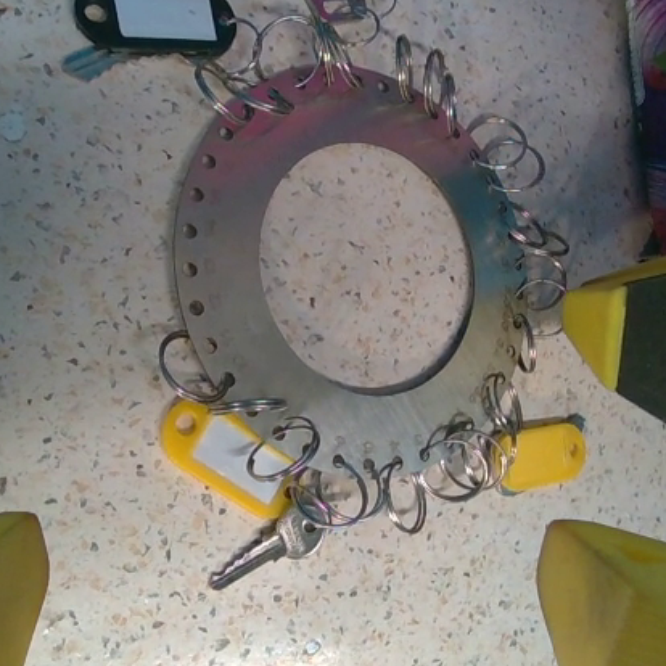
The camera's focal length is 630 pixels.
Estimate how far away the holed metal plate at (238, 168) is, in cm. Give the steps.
Physical size ≈ 12.8 cm
Edge pixels: (343, 84), (353, 464)
Size in the image = √((353 − 343)² + (464 − 84)²) = 380 px
Distance from the camera = focal length × physical size / size in the image = 630 × 12.8 / 380 = 21.2 cm
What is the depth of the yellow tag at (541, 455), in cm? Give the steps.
Physical size ≈ 2.3 cm
Edge pixels: (536, 427), (547, 485)
Size in the image = √((547 − 536)² + (485 − 427)²) = 59 px
Distance from the camera = focal length × physical size / size in the image = 630 × 2.3 / 59 = 24.6 cm
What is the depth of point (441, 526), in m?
0.217
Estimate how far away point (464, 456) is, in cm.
22.1
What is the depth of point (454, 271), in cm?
23.1
